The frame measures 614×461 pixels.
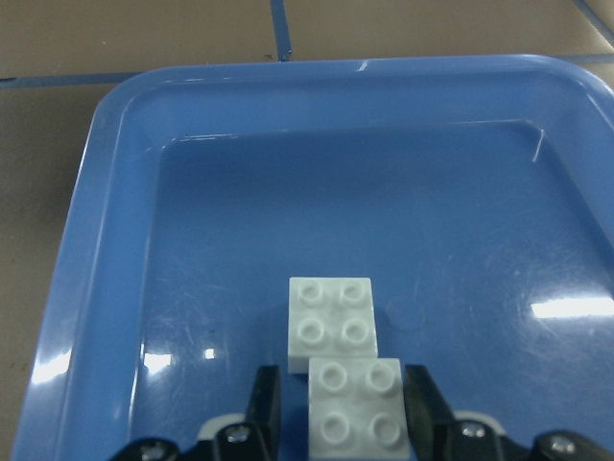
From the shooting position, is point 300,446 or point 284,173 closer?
point 300,446

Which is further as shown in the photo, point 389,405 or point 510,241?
point 510,241

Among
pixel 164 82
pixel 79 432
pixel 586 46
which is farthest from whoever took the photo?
pixel 586 46

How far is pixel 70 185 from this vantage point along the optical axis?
227mm

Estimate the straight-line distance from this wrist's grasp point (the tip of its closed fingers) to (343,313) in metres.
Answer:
0.028

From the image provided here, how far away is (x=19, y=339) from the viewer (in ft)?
0.588

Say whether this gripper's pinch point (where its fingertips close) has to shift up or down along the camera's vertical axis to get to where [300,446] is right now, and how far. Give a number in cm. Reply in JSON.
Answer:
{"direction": "down", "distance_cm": 1.9}

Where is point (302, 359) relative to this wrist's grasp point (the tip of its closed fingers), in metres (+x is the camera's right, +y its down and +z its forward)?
(-0.014, -0.011, 0.001)

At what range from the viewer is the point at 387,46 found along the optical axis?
1.008ft

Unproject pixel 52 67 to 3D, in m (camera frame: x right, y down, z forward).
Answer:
(-0.164, -0.104, 0.284)

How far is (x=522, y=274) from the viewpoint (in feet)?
0.662

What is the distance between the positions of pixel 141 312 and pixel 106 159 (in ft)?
0.222

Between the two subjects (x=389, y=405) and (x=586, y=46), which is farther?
(x=586, y=46)

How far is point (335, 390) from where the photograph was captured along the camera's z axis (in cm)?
14.8

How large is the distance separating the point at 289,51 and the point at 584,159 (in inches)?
7.51

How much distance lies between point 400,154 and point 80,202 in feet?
0.522

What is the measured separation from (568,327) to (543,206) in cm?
6.5

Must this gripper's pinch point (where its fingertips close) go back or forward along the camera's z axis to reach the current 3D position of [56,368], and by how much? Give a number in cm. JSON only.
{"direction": "back", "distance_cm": 1.9}

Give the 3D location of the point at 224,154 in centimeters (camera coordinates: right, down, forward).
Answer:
(-4.6, -4.1, 24.0)

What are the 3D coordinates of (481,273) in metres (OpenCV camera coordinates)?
(0.078, 0.019, 0.202)

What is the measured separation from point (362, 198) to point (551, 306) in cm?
9.8

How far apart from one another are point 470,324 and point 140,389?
0.134 m

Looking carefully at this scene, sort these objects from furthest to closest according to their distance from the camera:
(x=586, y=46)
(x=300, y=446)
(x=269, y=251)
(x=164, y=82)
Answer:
(x=586, y=46) > (x=164, y=82) > (x=269, y=251) > (x=300, y=446)

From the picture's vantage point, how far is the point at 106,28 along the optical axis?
1.025 ft

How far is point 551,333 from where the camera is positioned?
0.185m

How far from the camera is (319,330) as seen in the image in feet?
0.533

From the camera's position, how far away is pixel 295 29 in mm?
317
